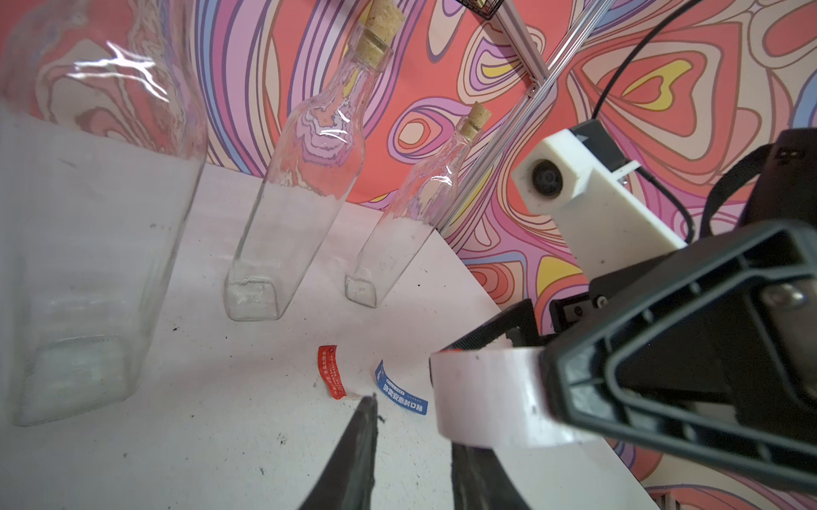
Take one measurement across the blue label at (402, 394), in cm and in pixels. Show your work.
True size ≈ 7.0 cm
Edge pixels: (376, 370), (424, 414)
Apparent size = √((424 − 376)² + (414 − 370)²) = 65 px
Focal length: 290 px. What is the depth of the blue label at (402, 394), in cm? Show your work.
Depth = focal length × true size / apparent size = 290 × 7.0 / 65 = 31.2 cm
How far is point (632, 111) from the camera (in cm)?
60.4
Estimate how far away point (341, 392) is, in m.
0.284
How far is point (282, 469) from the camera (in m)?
0.214
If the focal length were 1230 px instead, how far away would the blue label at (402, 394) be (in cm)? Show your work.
Depth = focal length × true size / apparent size = 1230 × 7.0 / 65 = 132.5 cm
